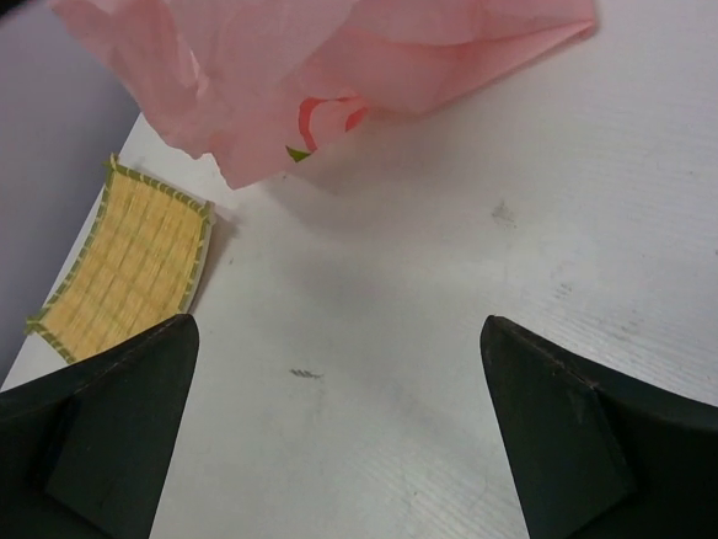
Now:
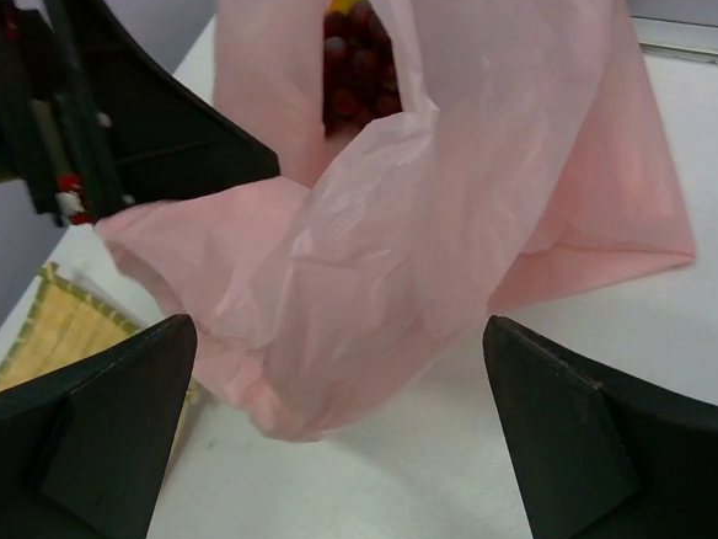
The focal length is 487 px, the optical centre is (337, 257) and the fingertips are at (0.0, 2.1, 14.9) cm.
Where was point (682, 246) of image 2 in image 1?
[584, 12]
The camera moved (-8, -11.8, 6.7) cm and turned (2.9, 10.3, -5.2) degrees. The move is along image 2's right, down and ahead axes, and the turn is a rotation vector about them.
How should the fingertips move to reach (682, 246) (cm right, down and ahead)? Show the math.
Match in image 1: (584, 12)
Lens distortion: small
Without the rotation = (584, 12) rotated by (-2.9, -10.3, 5.2) degrees = (496, 76)
Parallax in x = 496 - 682 = -186 px
Pixels from centre = 496 - 337 = 159 px
Depth = (focal length * move right - pixels from centre * move ahead) / parallax = (487 * (-8) - 159 * 6.7) / (-186) = (-3896 - 1065.3) / (-186) = -4961.3 / (-186) = 26.7 cm
Right of the camera ~ 19.3 cm
Down from the camera ~ -0.6 cm
Offset = (right, down, depth) - fingertips = (19.3, -0.6, 26.7) - (0.0, 2.1, 14.9) = (19.3, -2.7, 11.8) cm
Would closing now pinch that exact spot? no
